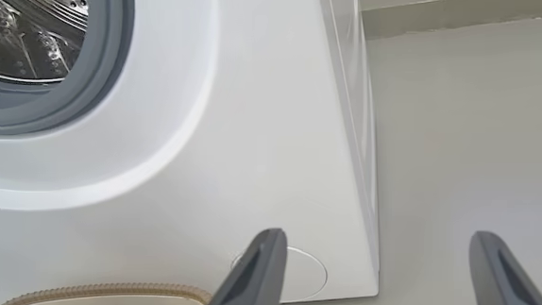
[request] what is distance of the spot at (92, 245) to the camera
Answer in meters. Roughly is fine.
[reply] 0.52 m
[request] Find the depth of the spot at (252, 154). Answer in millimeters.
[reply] 406 mm
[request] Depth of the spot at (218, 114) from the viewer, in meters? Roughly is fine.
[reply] 0.38 m
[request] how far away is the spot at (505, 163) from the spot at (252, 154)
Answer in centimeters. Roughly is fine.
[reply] 44 cm
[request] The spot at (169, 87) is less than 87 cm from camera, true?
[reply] yes
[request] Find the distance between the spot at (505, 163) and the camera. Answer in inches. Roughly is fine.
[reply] 26 in
